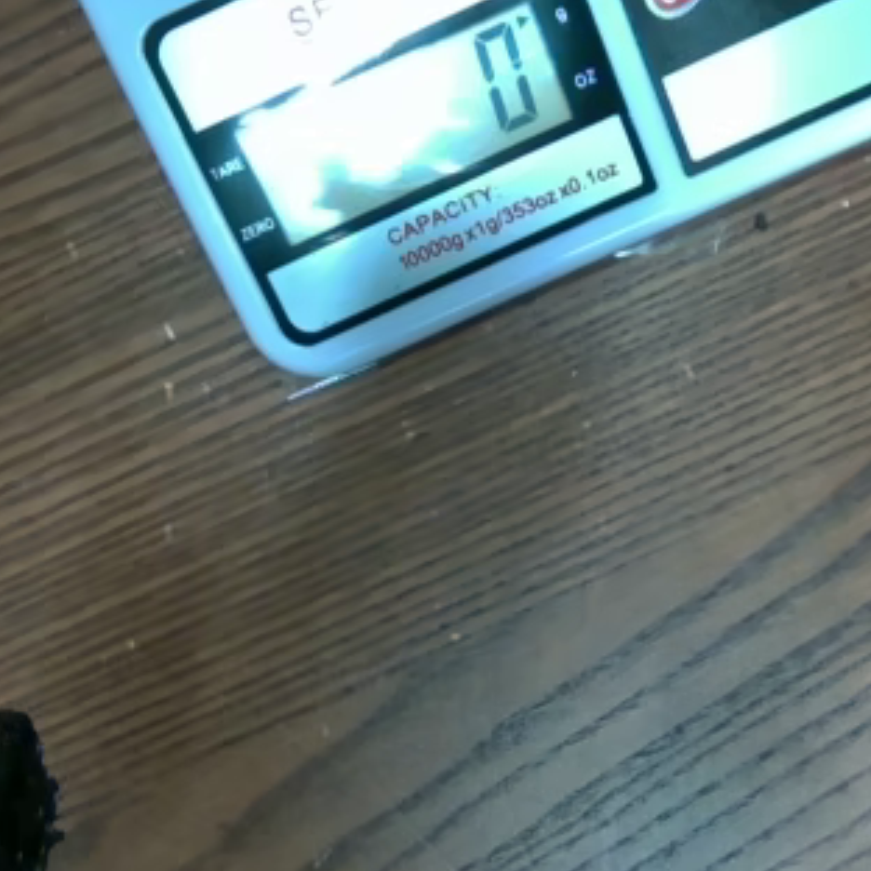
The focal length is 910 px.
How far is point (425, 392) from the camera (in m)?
0.17
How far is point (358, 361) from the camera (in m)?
0.16
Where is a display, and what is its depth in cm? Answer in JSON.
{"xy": [369, 135], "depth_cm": 14.8}
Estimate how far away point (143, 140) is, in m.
0.17
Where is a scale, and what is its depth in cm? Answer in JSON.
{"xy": [445, 113], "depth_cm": 14.8}
